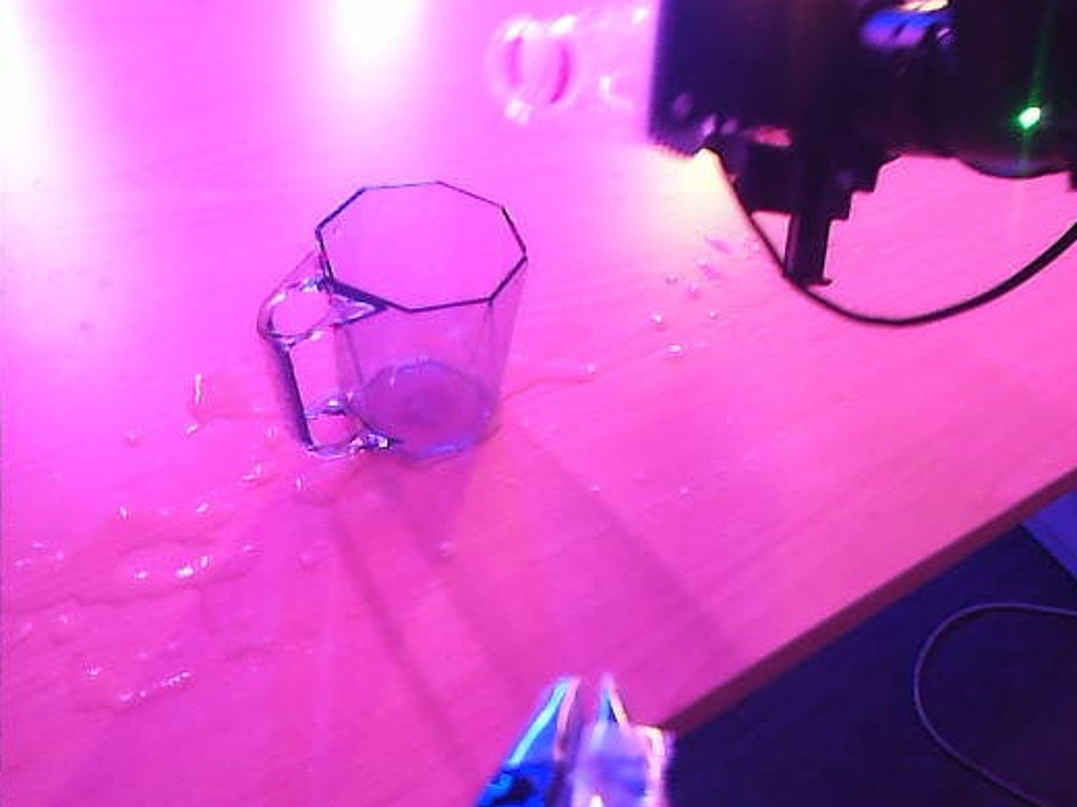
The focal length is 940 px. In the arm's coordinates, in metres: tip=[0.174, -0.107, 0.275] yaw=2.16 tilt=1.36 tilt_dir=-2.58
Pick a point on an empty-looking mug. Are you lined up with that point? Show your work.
Empty-looking mug: pixel (417, 321)
Spot straight below the gripper: below the image
Gap right in the image ≈ -0.072 m
Gap up in the image ≈ 0.226 m
Image right, in the arm's axes = (cos(yaw), sin(yaw)) = (cos(2.16), sin(2.16)) = (-0.556, 0.831)
Image up, in the arm's axes = (-sin(yaw), cos(yaw)) = (-0.831, -0.556)
Move = gap right × image right + gap up × image up = -0.072 × (-0.556, 0.831) + 0.226 × (-0.831, -0.556) = (-0.148, -0.185) m
Target = tip + move = (0.174, -0.107) + (-0.148, -0.185) = (0.026, -0.292) m
Length of the move = √((-0.148)² + (-0.185)²) = 0.237 m
Lined up (within 0.02 m)? 0.237 ≥ 0.02, so no
